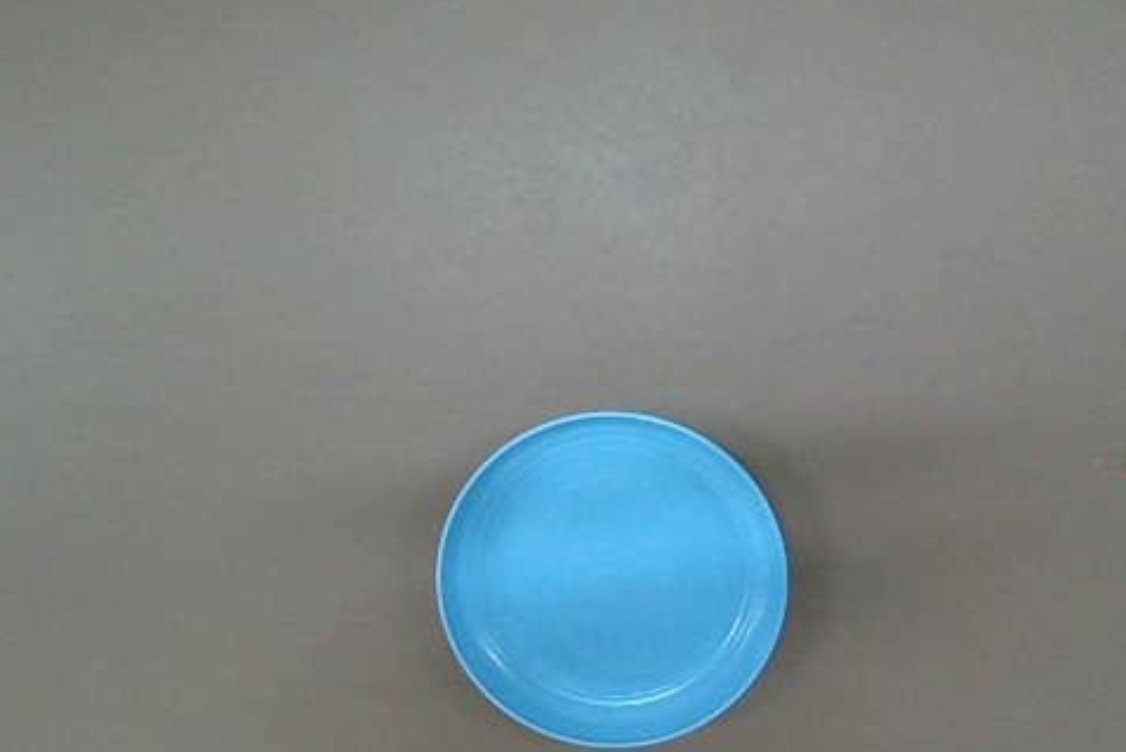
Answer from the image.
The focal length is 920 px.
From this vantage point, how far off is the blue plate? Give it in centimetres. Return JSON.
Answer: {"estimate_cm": 53.3}
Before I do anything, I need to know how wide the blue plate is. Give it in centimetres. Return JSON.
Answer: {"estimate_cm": 19.7}
